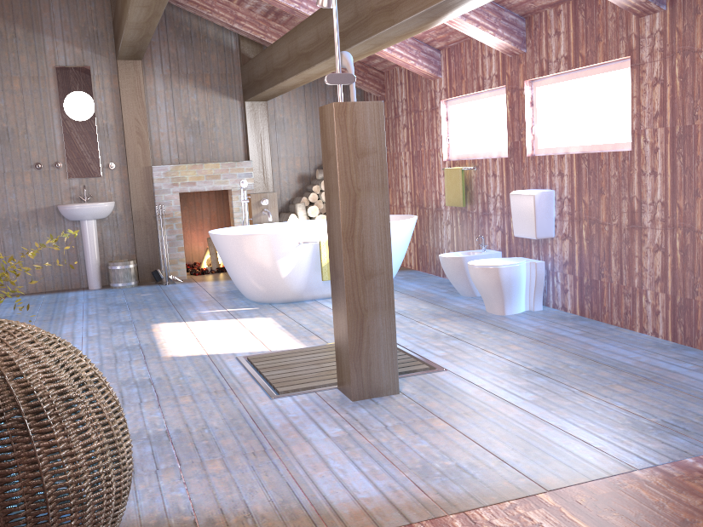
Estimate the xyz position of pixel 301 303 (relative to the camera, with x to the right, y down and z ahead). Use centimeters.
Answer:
(-44, 35, 665)

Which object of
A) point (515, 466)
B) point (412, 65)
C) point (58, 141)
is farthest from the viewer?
point (58, 141)

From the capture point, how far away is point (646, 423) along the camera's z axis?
322 centimetres

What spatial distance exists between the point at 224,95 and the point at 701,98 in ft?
19.3

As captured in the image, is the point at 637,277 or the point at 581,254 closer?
the point at 637,277

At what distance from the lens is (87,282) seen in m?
8.53

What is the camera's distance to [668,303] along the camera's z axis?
178 inches

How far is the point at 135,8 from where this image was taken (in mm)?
5823

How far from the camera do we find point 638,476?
8.88 ft

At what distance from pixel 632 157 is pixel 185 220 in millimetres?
6567

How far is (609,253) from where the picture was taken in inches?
198

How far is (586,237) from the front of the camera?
5.26 metres

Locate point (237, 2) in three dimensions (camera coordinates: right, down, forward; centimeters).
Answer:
(-120, -274, 800)

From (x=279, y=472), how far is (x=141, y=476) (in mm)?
552

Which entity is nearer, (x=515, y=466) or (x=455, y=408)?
(x=515, y=466)

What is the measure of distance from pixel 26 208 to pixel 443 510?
7.00 metres

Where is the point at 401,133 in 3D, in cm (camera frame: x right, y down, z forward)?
(55, -144, 831)

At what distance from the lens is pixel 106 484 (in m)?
2.26

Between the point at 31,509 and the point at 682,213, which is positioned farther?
the point at 682,213

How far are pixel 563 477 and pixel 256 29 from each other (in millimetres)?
6579

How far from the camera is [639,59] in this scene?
456 cm

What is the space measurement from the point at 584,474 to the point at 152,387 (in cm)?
250

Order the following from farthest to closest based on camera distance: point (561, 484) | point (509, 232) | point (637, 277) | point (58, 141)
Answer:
1. point (58, 141)
2. point (509, 232)
3. point (637, 277)
4. point (561, 484)
